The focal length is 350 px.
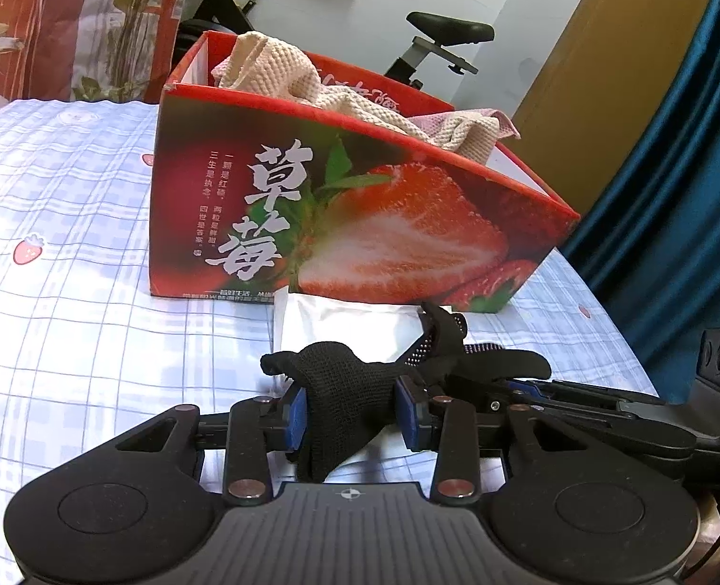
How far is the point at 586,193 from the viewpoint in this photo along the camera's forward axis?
0.74 metres

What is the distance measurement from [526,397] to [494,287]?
146 mm

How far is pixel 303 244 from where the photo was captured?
197 millimetres

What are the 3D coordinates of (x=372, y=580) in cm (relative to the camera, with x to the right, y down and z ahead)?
(0.2, 4.1, 3.8)

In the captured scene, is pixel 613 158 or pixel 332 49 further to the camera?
pixel 332 49

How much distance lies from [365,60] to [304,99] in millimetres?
1110

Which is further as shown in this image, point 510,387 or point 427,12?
point 427,12

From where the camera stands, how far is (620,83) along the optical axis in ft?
1.78

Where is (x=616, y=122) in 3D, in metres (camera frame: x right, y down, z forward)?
(0.615, -0.409, 0.609)

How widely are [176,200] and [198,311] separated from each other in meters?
0.07

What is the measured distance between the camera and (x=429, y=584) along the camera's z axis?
0.121 feet

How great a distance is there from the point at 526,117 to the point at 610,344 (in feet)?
1.71

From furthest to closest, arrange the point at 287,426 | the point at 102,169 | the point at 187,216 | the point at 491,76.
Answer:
the point at 491,76 → the point at 102,169 → the point at 187,216 → the point at 287,426

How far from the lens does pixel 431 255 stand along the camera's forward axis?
0.24 m

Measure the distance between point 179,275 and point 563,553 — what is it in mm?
207

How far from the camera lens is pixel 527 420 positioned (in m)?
0.09

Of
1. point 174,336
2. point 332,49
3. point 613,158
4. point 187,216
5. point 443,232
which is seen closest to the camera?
point 187,216

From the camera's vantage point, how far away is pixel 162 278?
18.3 cm

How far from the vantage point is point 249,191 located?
6.33 inches

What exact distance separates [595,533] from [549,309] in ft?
1.33

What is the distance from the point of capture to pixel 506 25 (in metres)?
0.87

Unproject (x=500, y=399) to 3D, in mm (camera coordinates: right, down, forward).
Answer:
(73, 55, 168)

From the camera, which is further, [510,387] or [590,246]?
[590,246]
